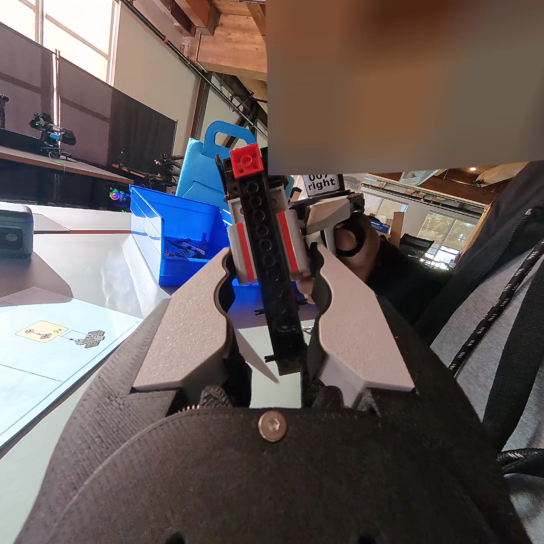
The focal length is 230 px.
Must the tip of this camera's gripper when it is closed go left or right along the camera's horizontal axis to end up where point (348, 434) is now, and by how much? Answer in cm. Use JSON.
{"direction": "right", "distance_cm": 1.6}

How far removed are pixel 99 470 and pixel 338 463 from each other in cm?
4.7

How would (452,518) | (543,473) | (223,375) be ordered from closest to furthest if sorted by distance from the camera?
(452,518), (223,375), (543,473)

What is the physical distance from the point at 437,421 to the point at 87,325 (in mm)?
279

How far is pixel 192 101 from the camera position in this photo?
4.625m

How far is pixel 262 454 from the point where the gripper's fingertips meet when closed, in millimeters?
119

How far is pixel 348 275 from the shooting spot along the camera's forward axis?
105 mm

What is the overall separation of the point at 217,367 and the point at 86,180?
4157mm

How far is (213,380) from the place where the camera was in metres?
0.071

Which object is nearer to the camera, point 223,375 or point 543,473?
point 223,375

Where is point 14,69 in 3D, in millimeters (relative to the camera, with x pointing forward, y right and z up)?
(2404, -2715, 2130)

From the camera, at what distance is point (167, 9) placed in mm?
3446

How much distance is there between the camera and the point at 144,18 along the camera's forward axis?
10.384 feet

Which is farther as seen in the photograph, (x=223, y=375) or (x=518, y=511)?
(x=518, y=511)

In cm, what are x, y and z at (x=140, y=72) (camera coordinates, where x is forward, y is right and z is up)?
(361.7, -207.7, 315.9)

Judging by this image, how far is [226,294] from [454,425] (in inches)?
3.41

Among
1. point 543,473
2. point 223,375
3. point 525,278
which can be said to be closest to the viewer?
point 223,375

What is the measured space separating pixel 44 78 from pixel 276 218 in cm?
424.9

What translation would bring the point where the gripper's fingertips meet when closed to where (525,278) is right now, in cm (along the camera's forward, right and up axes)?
(0.2, 17.1, -2.0)

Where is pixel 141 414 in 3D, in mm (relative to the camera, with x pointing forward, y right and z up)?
(56, -32, -35)

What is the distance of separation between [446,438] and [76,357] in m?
0.246

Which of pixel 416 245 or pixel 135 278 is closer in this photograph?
pixel 135 278

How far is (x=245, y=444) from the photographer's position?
47mm

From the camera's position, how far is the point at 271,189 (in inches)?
4.93

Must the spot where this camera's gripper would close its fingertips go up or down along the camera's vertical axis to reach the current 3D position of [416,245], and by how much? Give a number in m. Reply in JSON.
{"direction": "up", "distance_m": 0.240}

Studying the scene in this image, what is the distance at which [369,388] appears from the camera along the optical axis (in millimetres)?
62

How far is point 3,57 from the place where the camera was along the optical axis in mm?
2316
